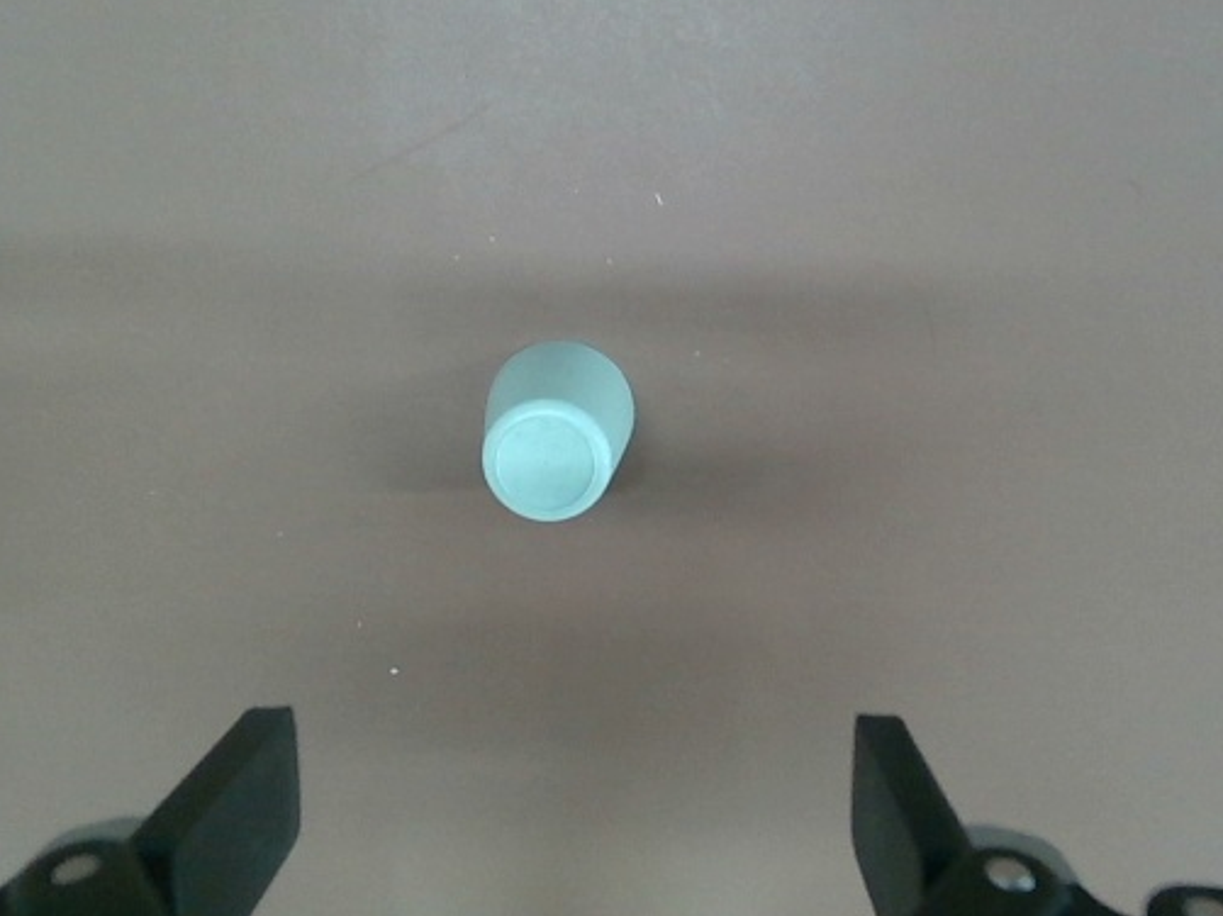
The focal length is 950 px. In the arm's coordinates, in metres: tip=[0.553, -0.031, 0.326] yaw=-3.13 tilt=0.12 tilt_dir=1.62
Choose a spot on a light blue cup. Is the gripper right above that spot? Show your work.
Light blue cup: pixel (561, 403)
Going straight down, the gripper lands at: (615, 365)
Gap right in the picture ≈ -0.022 m
Gap up in the picture ≈ -0.002 m
Picture right, in the arm's axes = (cos(yaw), sin(yaw)) = (cos(-3.13), sin(-3.13)) = (-1.000, -0.012)
Picture up, in the arm's axes = (-sin(yaw), cos(yaw)) = (0.012, -1.000)
Move = gap right · picture right + gap up · picture up = -0.022 · (-1.000, -0.012) + (-0.002) · (0.012, -1.000) = (0.022, 0.002) m
Target = tip + move = (0.553, -0.031) + (0.022, 0.002) = (0.575, -0.029) m
Length of the move = √(0.022² + 0.002²) = 0.022 m
Lined up (within 0.02 m)? 0.022 ≥ 0.02, so no
